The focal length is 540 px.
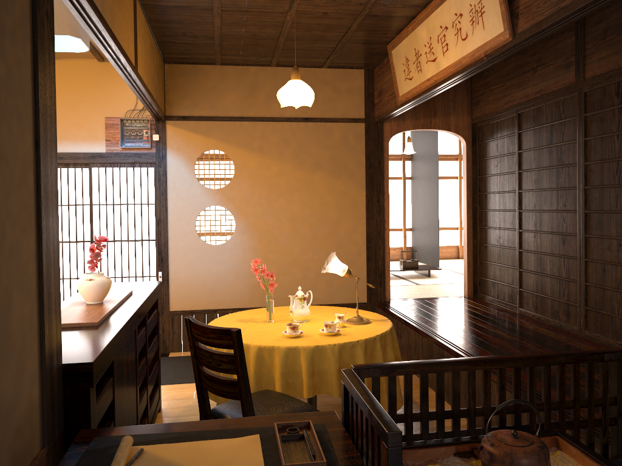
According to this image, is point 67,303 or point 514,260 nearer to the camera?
point 67,303

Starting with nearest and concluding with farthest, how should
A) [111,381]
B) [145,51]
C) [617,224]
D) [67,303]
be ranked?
[111,381] → [67,303] → [617,224] → [145,51]

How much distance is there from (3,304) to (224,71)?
15.2 feet

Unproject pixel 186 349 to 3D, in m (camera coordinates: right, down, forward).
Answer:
(-1.32, 1.40, 5.70)

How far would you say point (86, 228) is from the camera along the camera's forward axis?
24.2 ft

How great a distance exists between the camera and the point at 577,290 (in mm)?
4417

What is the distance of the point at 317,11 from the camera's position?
13.8 ft

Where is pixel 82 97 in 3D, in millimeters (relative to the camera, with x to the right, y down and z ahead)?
(-2327, -1220, 5494)

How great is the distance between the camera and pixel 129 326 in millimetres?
2702

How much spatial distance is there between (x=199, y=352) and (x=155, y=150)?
3.37 meters

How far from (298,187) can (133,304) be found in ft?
9.90

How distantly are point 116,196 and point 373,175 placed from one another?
11.9 feet

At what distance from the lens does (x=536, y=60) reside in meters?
4.91

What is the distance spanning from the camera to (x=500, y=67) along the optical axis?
5.52 meters

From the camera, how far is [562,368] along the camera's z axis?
208cm

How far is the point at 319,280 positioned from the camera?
592cm

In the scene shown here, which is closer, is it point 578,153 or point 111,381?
point 111,381

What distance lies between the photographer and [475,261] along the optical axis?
621 centimetres

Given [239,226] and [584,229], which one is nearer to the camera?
[584,229]

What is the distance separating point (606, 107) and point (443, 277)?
14.1 feet

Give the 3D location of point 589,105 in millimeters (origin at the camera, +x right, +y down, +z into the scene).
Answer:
(2190, -878, 4235)

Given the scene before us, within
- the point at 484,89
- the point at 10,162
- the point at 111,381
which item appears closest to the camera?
the point at 10,162

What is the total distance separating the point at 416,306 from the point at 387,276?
50cm
